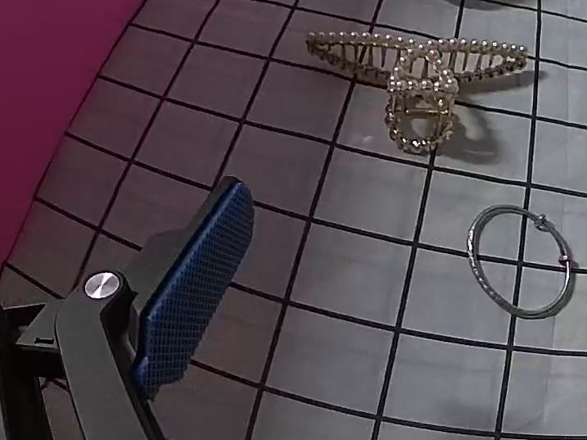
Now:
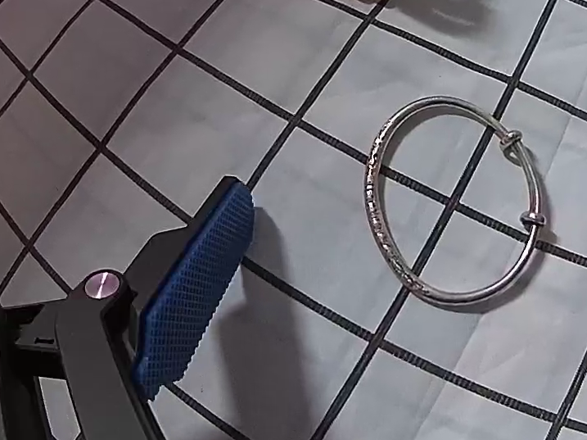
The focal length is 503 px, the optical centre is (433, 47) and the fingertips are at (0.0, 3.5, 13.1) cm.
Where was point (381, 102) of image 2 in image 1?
[459, 217]
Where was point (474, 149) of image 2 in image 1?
[520, 230]
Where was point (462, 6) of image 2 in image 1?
[483, 143]
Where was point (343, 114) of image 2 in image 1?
[441, 231]
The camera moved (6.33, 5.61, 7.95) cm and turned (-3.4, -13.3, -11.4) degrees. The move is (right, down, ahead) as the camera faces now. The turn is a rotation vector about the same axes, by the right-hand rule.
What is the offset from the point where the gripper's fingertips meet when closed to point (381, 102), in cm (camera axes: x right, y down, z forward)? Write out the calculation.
In image 1: (459, 217)
Lens distortion: small
With the camera's turn undone = (459, 217) rotated by (3.4, 13.3, 11.4) degrees = (545, 203)
Shift in x = 545 − 381 = 164 px
Pixels from centre = 545 − 433 = 112 px
Depth = (focal length × move right − pixels from centre × move ahead) ÷ shift = (503 × 6.33 − 112 × 7.95) ÷ 164 = (3183.99 − 890.4) ÷ 164 = 2293.59 ÷ 164 = 14.0 cm
Right of the camera = (x − centre x) × depth ÷ focal length = (381 − 433) × 14.0 ÷ 503 = -1.4 cm
Down from the camera = (y − centre y) × depth ÷ focal length = (102 − 47) × 14.0 ÷ 503 = 1.5 cm
Offset = (right, down, depth) − fingertips = (-1.4, 1.5, 14.0) − (0.0, 3.5, 13.1) = (-1.4, -2.0, 0.9) cm
Between the fingers? maybe
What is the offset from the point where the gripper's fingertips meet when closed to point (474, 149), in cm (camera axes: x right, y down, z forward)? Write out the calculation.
In image 1: (520, 230)
Lens distortion: small
With the camera's turn undone = (520, 230) rotated by (3.4, 13.3, 11.4) degrees = (606, 233)
Shift in x = 606 − 474 = 132 px
Pixels from centre = 606 − 433 = 173 px
Depth = (focal length × move right − pixels from centre × move ahead) ÷ shift = (503 × 6.33 − 173 × 7.95) ÷ 132 = (3183.99 − 1375.35) ÷ 132 = 1808.64 ÷ 132 = 13.7 cm
Right of the camera = (x − centre x) × depth ÷ focal length = (474 − 433) × 13.7 ÷ 503 = 1.1 cm
Down from the camera = (y − centre y) × depth ÷ focal length = (149 − 47) × 13.7 ÷ 503 = 2.8 cm
Offset = (right, down, depth) − fingertips = (1.1, 2.8, 13.7) − (0.0, 3.5, 13.1) = (1.1, -0.7, 0.6) cm
Between the fingers? maybe
